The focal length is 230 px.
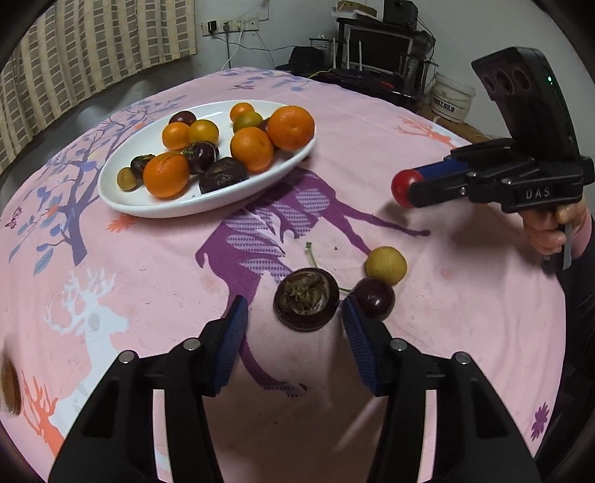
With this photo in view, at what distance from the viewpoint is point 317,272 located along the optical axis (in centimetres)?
13.2

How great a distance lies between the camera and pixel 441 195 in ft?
0.415

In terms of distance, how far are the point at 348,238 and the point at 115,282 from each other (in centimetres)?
19.1

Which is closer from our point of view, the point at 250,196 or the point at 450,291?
the point at 450,291

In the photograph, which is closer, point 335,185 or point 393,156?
point 335,185

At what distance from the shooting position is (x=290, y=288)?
12.7cm

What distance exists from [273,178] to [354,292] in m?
0.106

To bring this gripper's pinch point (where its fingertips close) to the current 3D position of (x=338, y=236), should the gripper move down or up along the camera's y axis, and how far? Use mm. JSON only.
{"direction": "up", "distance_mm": 41}

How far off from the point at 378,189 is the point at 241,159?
133 mm

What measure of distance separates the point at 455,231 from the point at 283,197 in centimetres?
16.5

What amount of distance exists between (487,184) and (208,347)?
16.9 cm

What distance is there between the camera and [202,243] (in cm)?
16.4

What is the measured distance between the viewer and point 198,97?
41.7cm

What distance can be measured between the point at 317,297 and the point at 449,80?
1.382m

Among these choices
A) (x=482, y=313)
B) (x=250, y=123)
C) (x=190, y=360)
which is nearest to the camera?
(x=190, y=360)

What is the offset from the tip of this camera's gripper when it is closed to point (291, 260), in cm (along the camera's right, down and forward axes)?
(-0.2, -2.4, 3.0)

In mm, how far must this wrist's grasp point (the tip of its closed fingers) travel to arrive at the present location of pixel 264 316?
21

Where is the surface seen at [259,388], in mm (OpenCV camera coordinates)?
(-19, 79, 107)

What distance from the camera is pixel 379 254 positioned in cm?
14.1

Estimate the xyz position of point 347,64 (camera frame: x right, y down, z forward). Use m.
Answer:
(0.294, -0.991, 0.945)

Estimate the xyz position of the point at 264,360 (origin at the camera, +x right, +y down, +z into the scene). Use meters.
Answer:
(-0.017, 0.066, 0.118)

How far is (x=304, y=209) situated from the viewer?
7.63 inches

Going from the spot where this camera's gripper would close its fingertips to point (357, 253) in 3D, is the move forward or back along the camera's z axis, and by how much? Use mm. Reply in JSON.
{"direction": "forward", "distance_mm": 35}

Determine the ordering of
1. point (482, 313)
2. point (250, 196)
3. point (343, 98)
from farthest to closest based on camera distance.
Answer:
1. point (343, 98)
2. point (250, 196)
3. point (482, 313)

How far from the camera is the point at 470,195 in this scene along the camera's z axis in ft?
0.367

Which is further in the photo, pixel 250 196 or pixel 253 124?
pixel 253 124

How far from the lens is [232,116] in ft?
0.888
